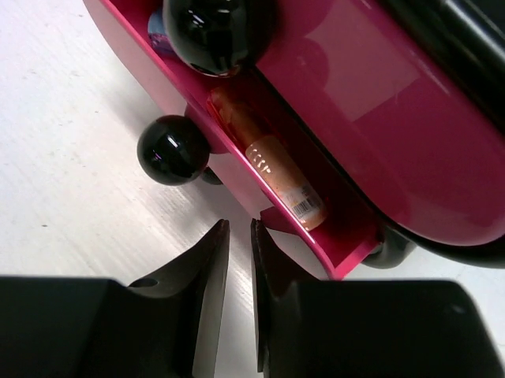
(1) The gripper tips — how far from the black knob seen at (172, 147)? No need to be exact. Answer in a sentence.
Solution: The black knob seen at (172, 147) lies roughly 0.05 meters from the fingertips.
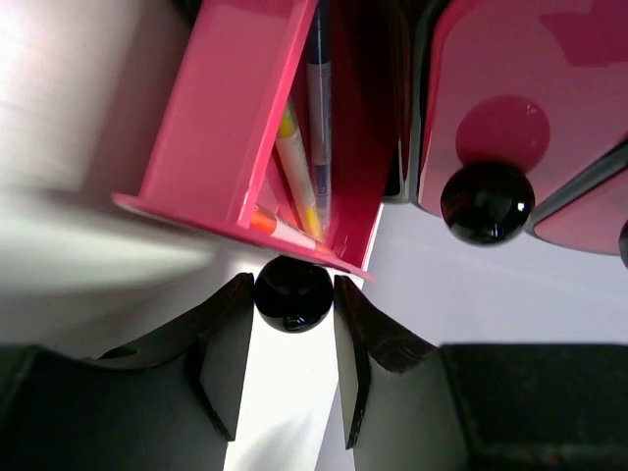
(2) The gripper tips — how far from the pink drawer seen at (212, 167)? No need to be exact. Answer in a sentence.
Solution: The pink drawer seen at (212, 167) lies roughly 0.08 meters from the fingertips.
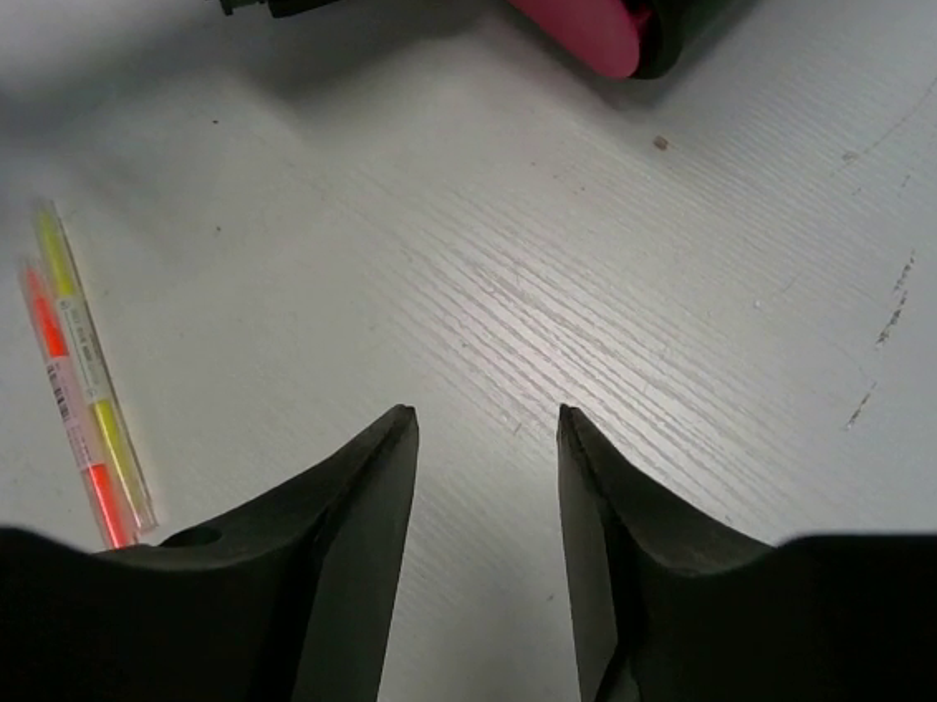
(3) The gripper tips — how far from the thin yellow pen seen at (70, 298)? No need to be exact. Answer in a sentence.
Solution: The thin yellow pen lies roughly 0.22 meters from the fingertips.
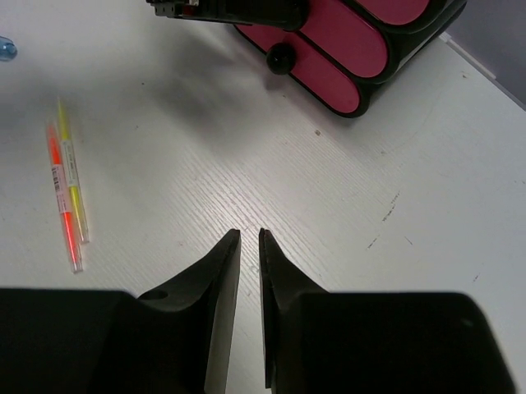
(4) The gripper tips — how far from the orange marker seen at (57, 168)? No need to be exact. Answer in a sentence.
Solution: The orange marker lies roughly 0.25 meters from the fingertips.
